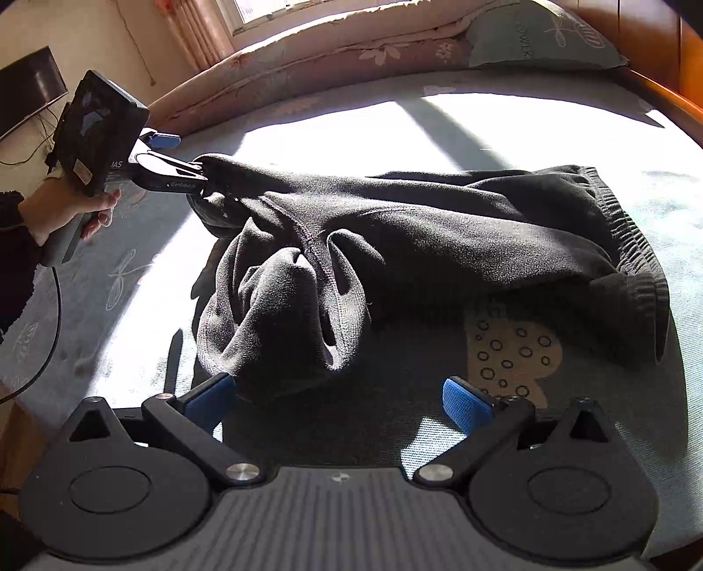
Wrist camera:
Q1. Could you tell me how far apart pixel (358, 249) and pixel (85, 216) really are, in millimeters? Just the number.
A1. 206

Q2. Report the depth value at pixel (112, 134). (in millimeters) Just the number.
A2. 140

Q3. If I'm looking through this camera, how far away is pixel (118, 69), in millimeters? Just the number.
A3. 1428

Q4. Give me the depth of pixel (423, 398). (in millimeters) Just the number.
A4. 190

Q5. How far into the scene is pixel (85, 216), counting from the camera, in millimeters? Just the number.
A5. 187

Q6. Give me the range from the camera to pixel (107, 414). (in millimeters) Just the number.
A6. 68

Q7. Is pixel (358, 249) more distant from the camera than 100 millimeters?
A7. yes

